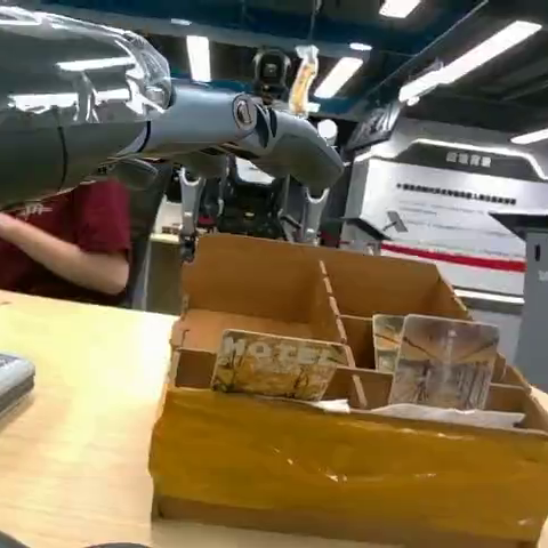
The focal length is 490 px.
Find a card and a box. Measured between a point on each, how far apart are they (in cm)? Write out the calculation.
Card: at (448, 347), depth ≈ 26.5 cm
Box: at (273, 465), depth ≈ 24.1 cm
Offset across the image ≈ 11.2 cm
Depth offset = 26.5 − 24.1 = 2.4 cm
Straight-line distance = √(offset across the image² + depth offset²) = √(11.2² + 2.4²) = 11.5 cm
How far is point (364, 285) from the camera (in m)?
0.382
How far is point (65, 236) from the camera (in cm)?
99.1
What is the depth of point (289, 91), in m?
2.129
